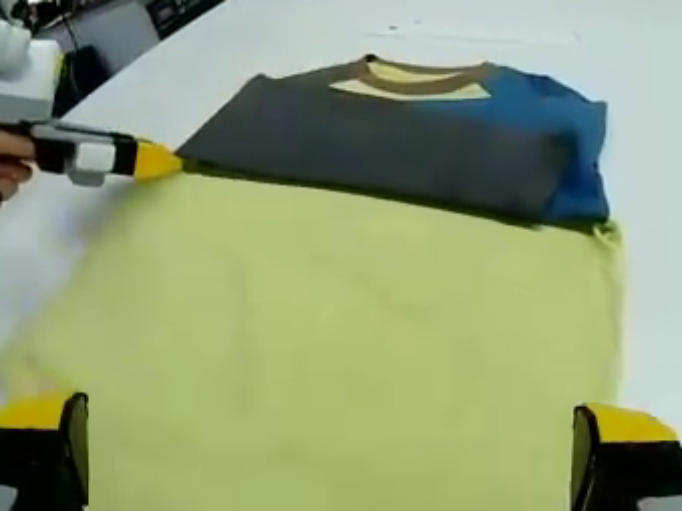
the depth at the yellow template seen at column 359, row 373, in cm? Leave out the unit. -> 19.8
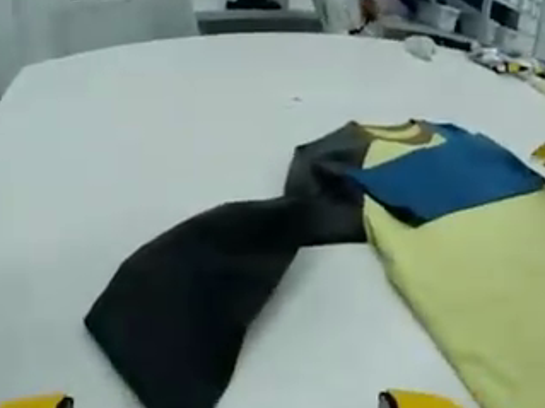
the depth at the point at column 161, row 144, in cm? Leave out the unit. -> 38.7
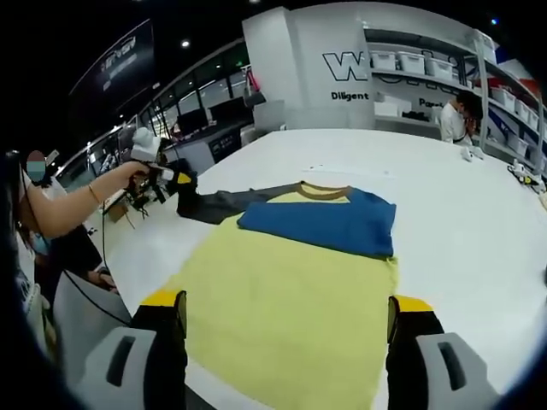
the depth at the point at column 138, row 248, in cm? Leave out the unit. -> 37.4
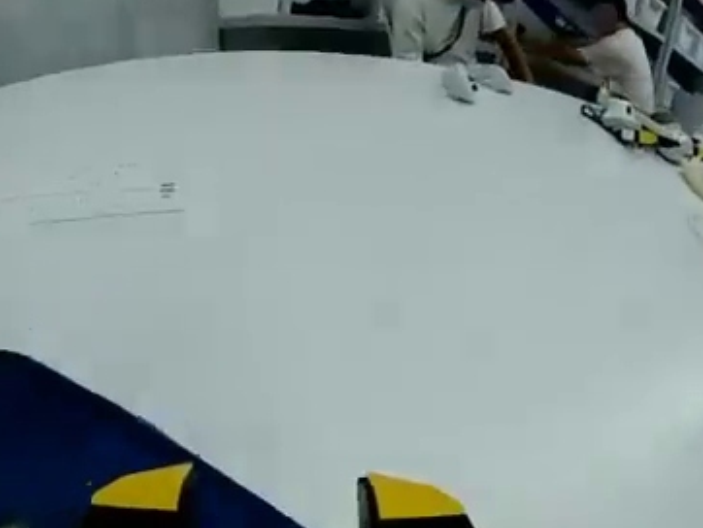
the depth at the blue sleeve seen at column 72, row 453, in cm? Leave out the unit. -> 14.0
